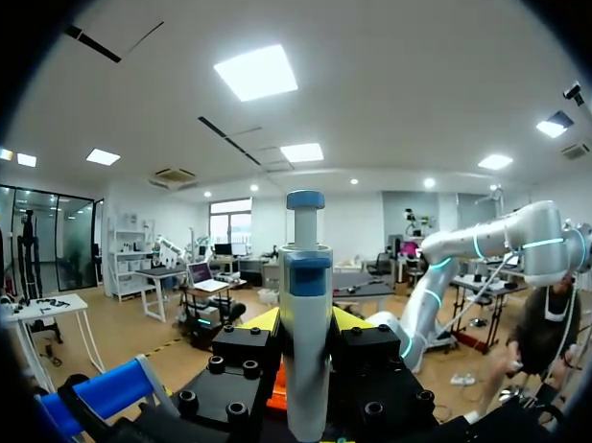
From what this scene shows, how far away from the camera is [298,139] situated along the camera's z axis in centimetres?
275.1

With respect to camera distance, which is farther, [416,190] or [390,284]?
[416,190]

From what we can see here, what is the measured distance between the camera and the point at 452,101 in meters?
1.409

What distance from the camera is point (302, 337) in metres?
0.088

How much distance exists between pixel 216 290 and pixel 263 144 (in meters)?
2.100

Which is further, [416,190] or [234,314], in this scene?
[416,190]

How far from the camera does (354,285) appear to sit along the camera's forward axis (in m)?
1.977

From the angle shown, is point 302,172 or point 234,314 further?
point 302,172

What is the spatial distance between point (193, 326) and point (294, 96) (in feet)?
9.541

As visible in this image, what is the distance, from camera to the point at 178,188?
4343mm

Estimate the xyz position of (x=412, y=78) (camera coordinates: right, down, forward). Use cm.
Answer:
(104.0, -135.4, 130.3)

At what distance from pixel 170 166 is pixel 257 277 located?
343.9 cm

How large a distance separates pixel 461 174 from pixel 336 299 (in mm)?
3953

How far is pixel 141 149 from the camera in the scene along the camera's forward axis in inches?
91.55

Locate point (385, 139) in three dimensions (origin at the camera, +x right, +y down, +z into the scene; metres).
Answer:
(1.281, -1.217, 2.604)

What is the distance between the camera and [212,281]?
7.111 feet

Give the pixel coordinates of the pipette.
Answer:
(306, 311)

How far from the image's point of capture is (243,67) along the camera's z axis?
1.258 m
